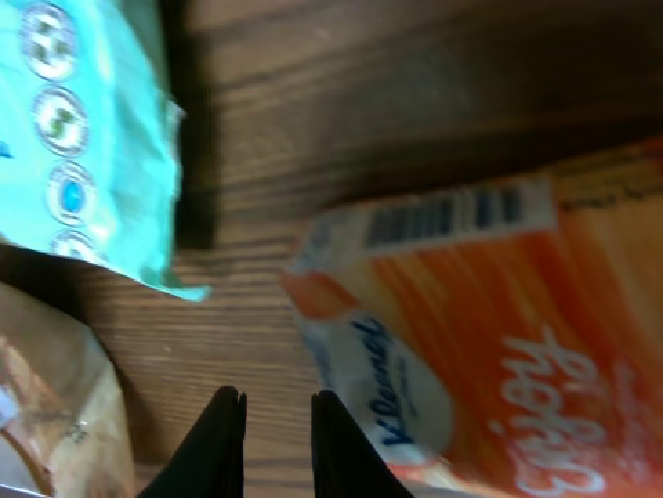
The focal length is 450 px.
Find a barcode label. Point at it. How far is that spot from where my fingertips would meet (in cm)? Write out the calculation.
Where the fingertips would meet: at (287, 411), depth ~ 9.5 cm
Barcode label: at (475, 213), depth ~ 6.6 cm
Forward = object depth - fingertip depth = 6.6 - 9.5 = -2.9 cm
Right of the fingertips ~ 2.8 cm
Down from the fingertips ~ -4.0 cm
Distance = sqrt(forward**2 + right**2 + down**2) = sqrt((-2.9)**2 + 2.8**2 + (-4.0)**2) = 5.7 cm
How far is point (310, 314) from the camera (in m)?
0.083
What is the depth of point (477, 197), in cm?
7.1
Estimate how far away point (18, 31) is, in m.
0.089
